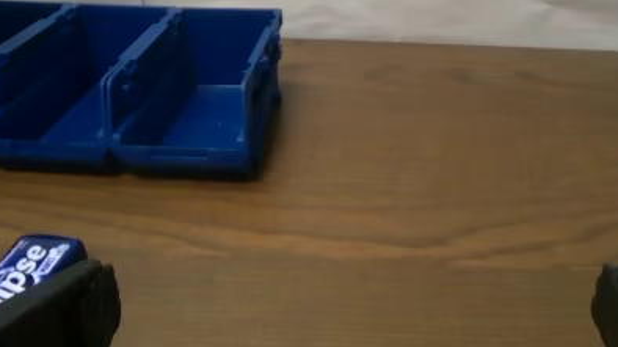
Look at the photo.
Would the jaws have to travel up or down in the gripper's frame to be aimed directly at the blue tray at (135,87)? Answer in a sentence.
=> You'd move down.
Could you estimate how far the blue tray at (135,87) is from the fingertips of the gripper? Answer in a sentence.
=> That's about 12.9 inches.
